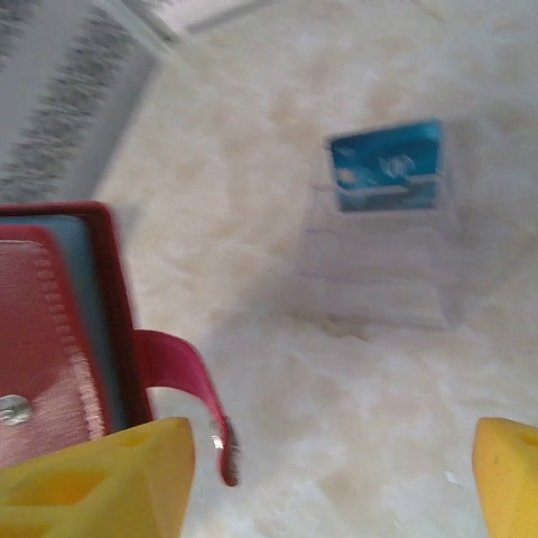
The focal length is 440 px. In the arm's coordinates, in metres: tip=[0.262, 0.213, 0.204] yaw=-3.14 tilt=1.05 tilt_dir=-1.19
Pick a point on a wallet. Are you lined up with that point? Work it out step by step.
Wallet: pixel (66, 369)
Spot straight below the gripper: (523, 478)
Gap right in the picture: about -0.062 m
Gap up in the picture: about 0.017 m
Picture right, in the arm's axes = (cos(yaw), sin(yaw)) = (cos(-3.14), sin(-3.14)) = (-1.000, -0.002)
Picture up, in the arm's axes = (-sin(yaw), cos(yaw)) = (0.002, -1.000)
Move = gap right * picture right + gap up * picture up = -0.062 * (-1.000, -0.002) + 0.017 * (0.002, -1.000) = (0.062, -0.017) m
New position = tip + move = (0.262, 0.213) + (0.062, -0.017) = (0.324, 0.196) m
Distance to move = sqrt(0.062^2 + (-0.017)^2) = 0.064 m
Lined up (within 0.02 m)? 0.064 >= 0.02, so no
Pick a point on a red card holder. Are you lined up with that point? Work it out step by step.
Red card holder: pixel (36, 374)
Spot straight below the gripper: (523, 478)
Gap right in the picture: about -0.071 m
Gap up in the picture: about 0.017 m
Picture right, in the arm's axes = (cos(yaw), sin(yaw)) = (cos(-3.14), sin(-3.14)) = (-1.000, -0.002)
Picture up, in the arm's axes = (-sin(yaw), cos(yaw)) = (0.002, -1.000)
Move = gap right * picture right + gap up * picture up = -0.071 * (-1.000, -0.002) + 0.017 * (0.002, -1.000) = (0.071, -0.017) m
New position = tip + move = (0.262, 0.213) + (0.071, -0.017) = (0.333, 0.196) m
Distance to move = sqrt(0.071^2 + (-0.017)^2) = 0.073 m
Lined up (within 0.02 m)? 0.073 >= 0.02, so no
